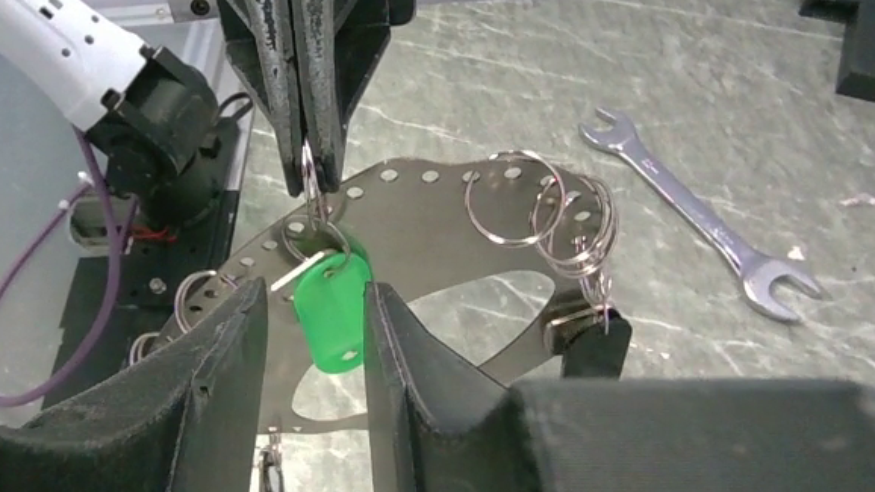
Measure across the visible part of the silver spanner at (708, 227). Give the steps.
Physical size ≈ 18.4 cm
Opposite edges: (594, 128), (774, 284)
Apparent size = sqrt((774 - 594)^2 + (284 - 128)^2) = 238 px
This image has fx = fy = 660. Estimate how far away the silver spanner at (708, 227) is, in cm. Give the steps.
Depth = focal length * physical size / apparent size = 660 * 18.4 / 238 = 51.0 cm
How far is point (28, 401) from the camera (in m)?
0.474
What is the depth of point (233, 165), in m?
0.597
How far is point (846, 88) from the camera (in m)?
0.561
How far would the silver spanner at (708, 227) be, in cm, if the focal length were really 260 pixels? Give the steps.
Depth = focal length * physical size / apparent size = 260 * 18.4 / 238 = 20.1 cm
